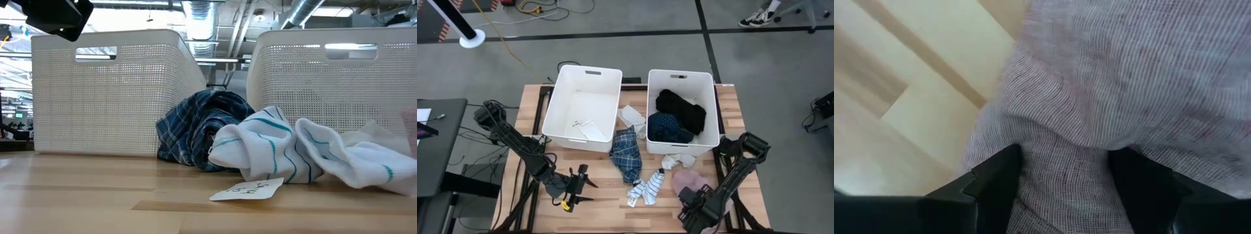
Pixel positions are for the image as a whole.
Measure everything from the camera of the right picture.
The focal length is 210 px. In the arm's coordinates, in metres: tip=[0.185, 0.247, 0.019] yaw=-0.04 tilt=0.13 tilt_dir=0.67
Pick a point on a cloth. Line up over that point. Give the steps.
Cloth: pixel (1063, 140)
Where the gripper would land: (1065, 154)
Gap right in the picture ~ -0.002 m
Gap up in the picture ~ 0.012 m
Picture right, in the arm's axes = (cos(yaw), sin(yaw)) = (cos(-0.04), sin(-0.04)) = (0.999, -0.040)
Picture up, in the arm's axes = (-sin(yaw), cos(yaw)) = (0.040, 0.999)
Move = gap right * picture right + gap up * picture up = -0.002 * (0.999, -0.040) + 0.012 * (0.040, 0.999) = (-0.002, 0.012) m
New position = tip + move = (0.185, 0.247) + (-0.002, 0.012) = (0.183, 0.259) m
Length of the move = sqrt((-0.002)**2 + 0.012**2) = 0.012 m
Lined up before the move (within 0.02 m)? 0.012 < 0.02, so yes
